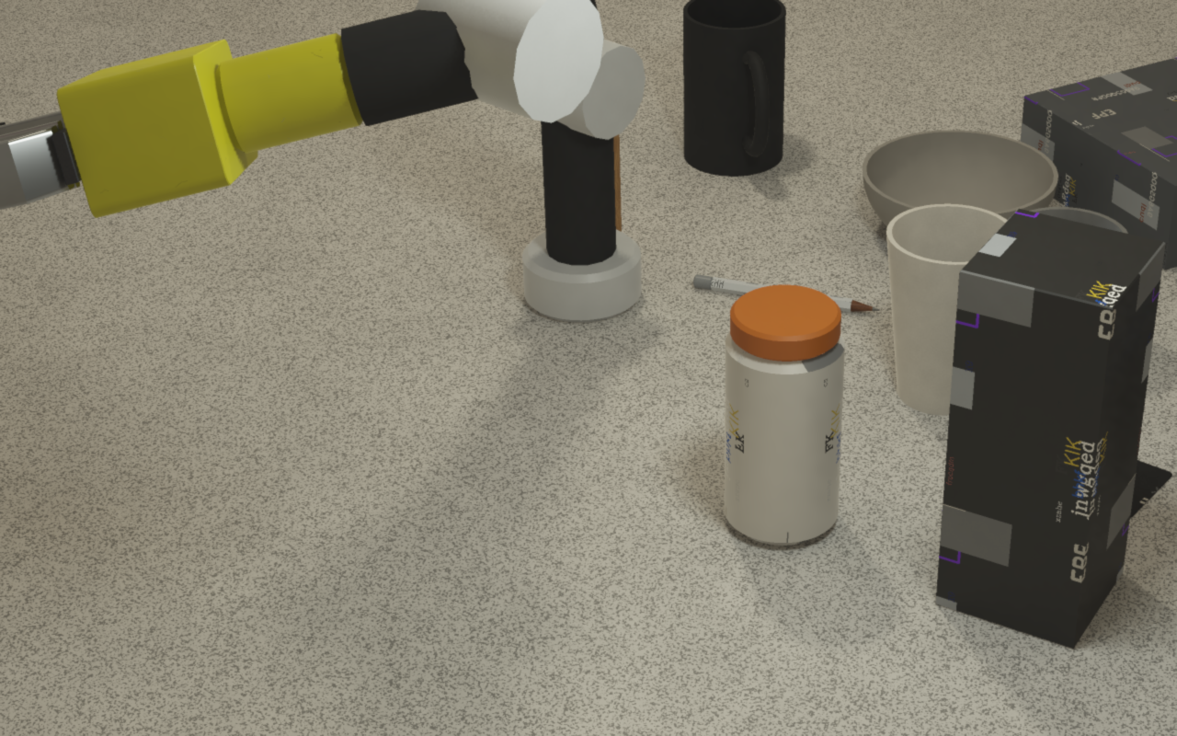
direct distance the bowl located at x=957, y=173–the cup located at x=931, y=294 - 0.30 m.
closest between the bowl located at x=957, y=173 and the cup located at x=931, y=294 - The cup.
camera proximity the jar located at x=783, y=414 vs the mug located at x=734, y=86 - The jar.
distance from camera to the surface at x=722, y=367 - 1.30 m.
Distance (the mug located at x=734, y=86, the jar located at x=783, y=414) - 0.46 m.
